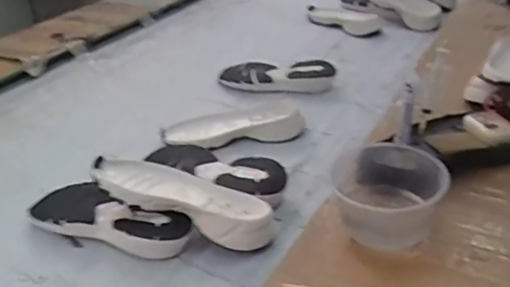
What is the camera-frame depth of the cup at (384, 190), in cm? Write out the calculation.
Edges: (332, 182), (451, 182)
Real span across the view: about 14.8 cm
Span in pixels = 451 - 332 = 119 px
Focal length: about 500 px
Depth = focal length * real span / span in pixels = 500 * 14.8 / 119 = 62.2 cm
